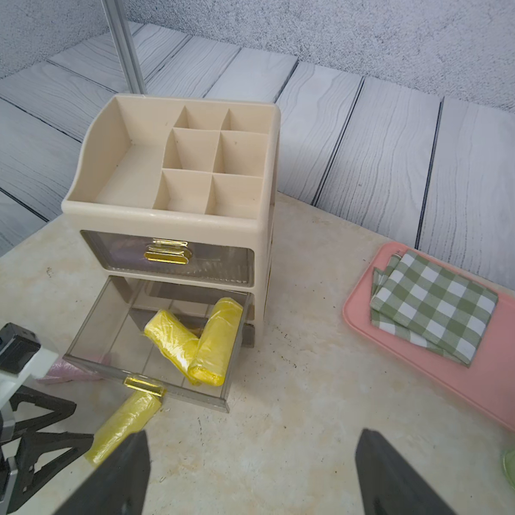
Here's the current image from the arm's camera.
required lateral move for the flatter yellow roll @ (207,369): left
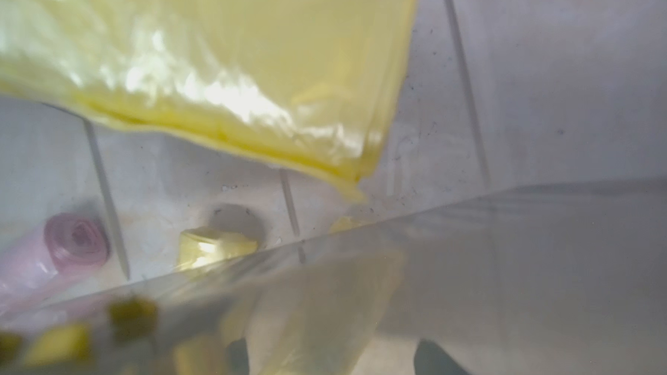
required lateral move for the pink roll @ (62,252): left
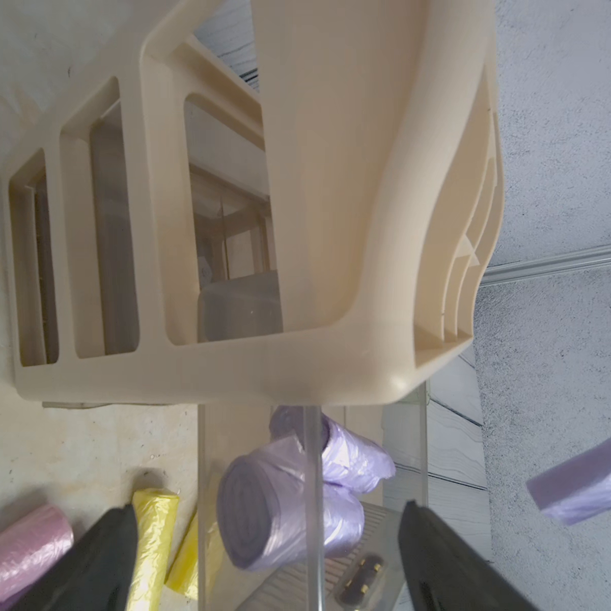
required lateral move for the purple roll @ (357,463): right
